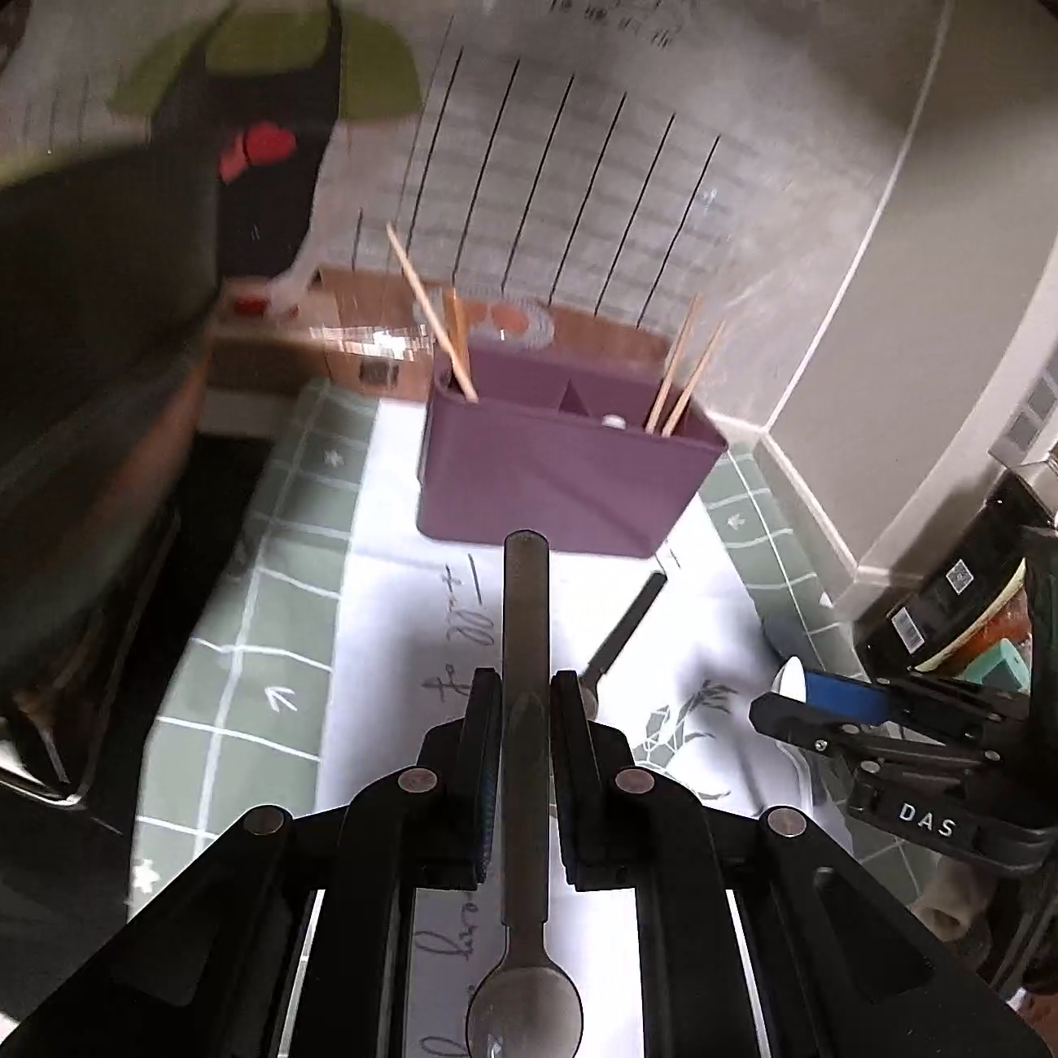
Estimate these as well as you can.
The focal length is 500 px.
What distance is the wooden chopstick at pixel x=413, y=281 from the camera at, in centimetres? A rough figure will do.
approx. 27 cm
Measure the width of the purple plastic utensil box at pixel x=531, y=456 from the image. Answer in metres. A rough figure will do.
approx. 0.13 m
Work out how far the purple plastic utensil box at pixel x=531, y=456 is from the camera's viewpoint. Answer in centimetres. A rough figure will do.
approx. 28 cm
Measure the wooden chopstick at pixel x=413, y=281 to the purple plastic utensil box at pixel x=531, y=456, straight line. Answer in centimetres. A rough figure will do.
approx. 13 cm
